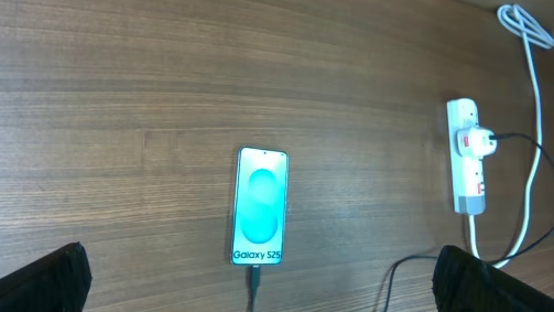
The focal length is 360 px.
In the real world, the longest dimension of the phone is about 14.2 centimetres.
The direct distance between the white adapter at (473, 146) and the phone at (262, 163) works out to 37.5 centimetres.
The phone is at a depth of 46.2 centimetres.
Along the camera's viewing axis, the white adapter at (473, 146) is 59.4 centimetres out.
